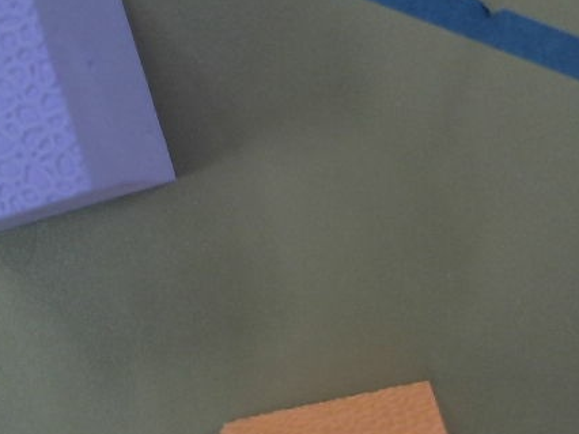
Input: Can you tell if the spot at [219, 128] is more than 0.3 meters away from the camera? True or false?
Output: false
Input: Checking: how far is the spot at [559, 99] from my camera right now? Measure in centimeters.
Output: Maybe 16.4 centimeters.
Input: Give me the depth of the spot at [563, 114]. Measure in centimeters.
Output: The spot at [563, 114] sits about 16.4 centimeters away.
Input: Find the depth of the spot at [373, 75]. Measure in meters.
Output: It's 0.167 meters away.
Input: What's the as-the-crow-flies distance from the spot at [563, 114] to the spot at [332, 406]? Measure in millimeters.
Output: They're about 99 millimeters apart.
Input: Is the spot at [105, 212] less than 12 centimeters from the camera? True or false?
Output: false
